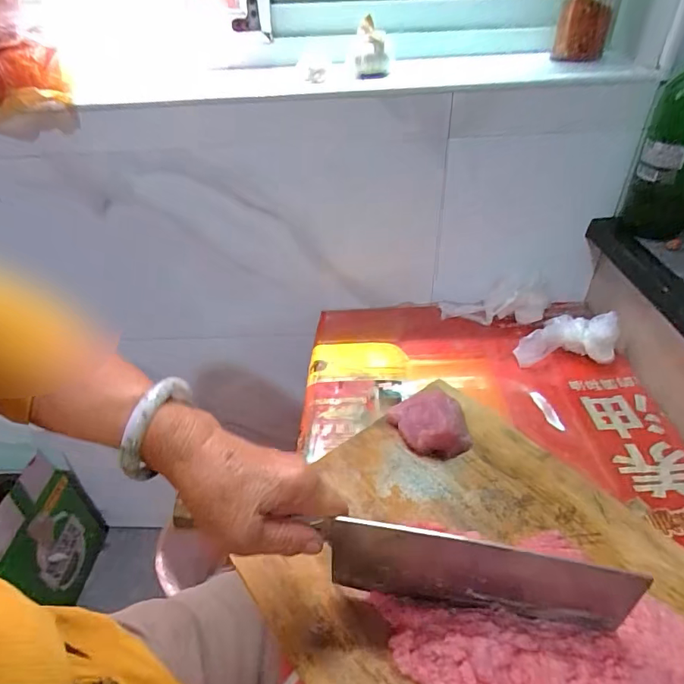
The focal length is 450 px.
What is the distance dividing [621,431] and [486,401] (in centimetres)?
14.0

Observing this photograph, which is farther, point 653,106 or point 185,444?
point 653,106

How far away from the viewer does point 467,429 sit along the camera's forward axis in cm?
47.7

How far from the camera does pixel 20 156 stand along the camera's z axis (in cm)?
55.0

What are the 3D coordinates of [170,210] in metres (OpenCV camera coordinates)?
(-0.231, -0.177, 0.600)

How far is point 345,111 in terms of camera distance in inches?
20.51

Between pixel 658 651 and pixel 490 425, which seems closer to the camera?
pixel 658 651

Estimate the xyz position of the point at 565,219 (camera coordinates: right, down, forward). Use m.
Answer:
(0.299, -0.165, 0.614)

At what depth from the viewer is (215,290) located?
0.692 meters

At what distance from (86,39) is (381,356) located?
739 mm

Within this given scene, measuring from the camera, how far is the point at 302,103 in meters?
0.513

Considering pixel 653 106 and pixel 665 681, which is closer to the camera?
pixel 665 681

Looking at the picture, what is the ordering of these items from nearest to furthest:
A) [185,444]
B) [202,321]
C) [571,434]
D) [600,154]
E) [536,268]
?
[185,444] → [571,434] → [600,154] → [536,268] → [202,321]

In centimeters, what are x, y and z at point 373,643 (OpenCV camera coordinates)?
(2.3, 22.3, 34.2)

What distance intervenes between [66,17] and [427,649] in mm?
1002

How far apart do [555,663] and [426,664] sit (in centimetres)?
8.4

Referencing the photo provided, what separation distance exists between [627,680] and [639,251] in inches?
17.28

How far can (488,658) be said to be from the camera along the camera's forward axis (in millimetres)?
302

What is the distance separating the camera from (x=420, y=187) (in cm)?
61.3

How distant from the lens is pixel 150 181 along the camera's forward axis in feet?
1.868

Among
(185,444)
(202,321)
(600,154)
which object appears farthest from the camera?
(202,321)

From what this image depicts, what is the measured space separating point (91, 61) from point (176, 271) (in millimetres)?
441

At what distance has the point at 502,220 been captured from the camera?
63.3 centimetres
